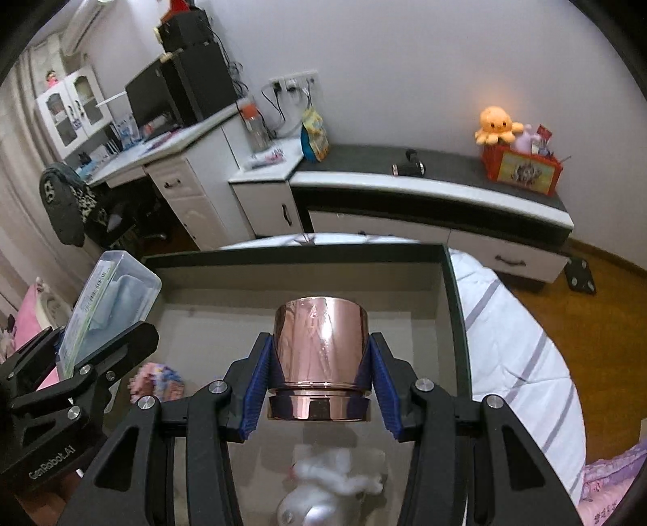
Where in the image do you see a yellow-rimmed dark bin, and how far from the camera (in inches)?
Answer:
This photo doesn't show any yellow-rimmed dark bin.
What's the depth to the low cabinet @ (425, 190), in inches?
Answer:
30 inches
